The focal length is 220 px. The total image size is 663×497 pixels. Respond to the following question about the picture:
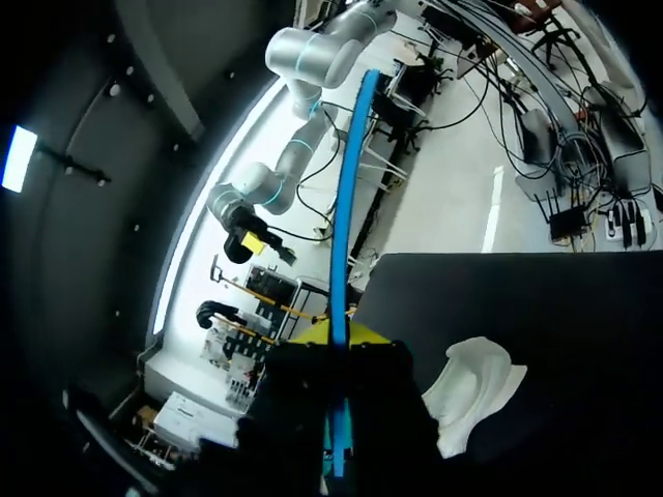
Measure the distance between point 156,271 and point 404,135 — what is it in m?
4.34

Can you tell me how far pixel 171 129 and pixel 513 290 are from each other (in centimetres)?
353.7

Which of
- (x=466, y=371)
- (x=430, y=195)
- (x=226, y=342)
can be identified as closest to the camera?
(x=466, y=371)

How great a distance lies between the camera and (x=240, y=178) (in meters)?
0.56

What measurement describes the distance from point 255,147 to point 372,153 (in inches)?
71.65

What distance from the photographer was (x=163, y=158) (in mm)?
2255

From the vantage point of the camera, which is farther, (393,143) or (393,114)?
(393,143)

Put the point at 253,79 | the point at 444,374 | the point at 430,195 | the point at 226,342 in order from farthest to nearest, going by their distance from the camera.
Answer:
the point at 253,79 → the point at 226,342 → the point at 430,195 → the point at 444,374

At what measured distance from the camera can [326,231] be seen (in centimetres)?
271.5

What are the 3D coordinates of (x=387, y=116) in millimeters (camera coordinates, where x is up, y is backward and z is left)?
(1734, -2559, -702)

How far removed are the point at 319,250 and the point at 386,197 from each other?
4.388 feet

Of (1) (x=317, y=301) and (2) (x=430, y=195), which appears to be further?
(1) (x=317, y=301)

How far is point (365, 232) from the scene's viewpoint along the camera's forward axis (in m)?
3.50

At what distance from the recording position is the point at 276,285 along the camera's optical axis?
2.75 metres

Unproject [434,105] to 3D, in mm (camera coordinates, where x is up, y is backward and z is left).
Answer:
(2311, -2835, -1637)

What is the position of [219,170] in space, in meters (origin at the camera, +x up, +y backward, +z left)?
(1.052, -2.685, 1.684)

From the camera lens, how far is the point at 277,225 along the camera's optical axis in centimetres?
311.4

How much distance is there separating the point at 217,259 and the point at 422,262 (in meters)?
2.38

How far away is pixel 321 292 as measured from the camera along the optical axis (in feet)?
9.87

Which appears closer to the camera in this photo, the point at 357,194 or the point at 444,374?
the point at 444,374

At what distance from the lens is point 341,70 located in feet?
1.08

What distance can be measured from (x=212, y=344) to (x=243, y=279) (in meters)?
1.37

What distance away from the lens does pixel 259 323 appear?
2776 mm
